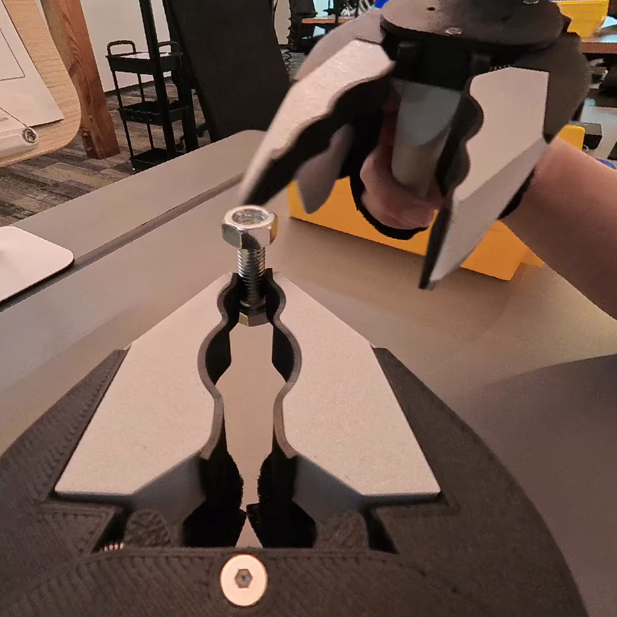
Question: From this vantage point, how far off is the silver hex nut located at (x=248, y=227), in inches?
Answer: It's about 4.7 inches away.

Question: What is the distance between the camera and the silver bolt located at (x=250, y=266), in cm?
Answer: Around 12.8 centimeters.

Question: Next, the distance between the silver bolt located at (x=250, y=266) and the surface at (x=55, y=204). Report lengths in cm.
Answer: 260.2 centimeters or so.

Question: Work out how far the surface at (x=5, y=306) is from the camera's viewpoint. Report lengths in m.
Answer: That's 0.342 meters.

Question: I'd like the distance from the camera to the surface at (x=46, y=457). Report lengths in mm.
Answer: Around 64 millimeters.

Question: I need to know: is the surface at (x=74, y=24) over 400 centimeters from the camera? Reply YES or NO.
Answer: NO.

